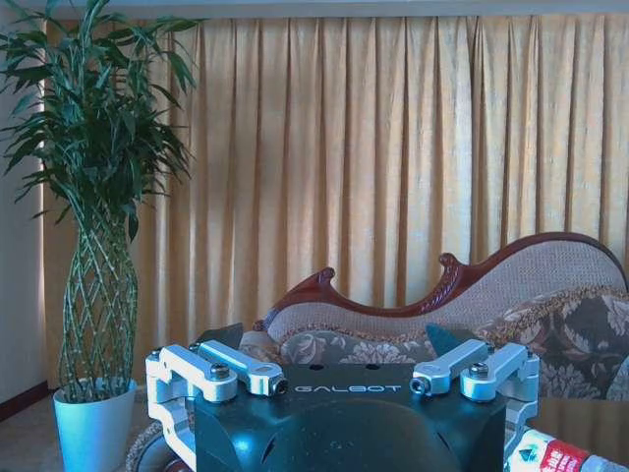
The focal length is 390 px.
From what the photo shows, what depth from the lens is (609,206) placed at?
228.3 centimetres

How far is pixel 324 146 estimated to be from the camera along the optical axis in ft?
7.703

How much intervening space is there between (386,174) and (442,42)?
84.3cm

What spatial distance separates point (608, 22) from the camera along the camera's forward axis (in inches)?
89.40

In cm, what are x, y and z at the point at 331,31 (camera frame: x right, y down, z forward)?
(9.1, -126.1, 232.4)

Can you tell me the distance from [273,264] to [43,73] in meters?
1.442

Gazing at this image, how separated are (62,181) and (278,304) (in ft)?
3.533

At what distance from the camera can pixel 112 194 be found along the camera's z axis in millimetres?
1686

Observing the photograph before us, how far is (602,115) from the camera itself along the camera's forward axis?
2278mm

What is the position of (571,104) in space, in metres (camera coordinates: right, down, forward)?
(1.521, -0.814, 2.294)

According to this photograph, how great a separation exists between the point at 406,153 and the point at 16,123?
2.252 metres

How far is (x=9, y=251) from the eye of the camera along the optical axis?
2.179m

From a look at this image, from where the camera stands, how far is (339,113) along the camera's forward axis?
2330 mm

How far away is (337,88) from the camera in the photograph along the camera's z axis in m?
2.328

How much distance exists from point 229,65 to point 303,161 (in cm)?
74.5

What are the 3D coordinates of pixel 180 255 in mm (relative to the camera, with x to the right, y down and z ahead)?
(-844, 88, 2394)

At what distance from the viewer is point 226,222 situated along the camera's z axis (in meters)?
2.391

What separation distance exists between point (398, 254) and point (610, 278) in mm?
1032
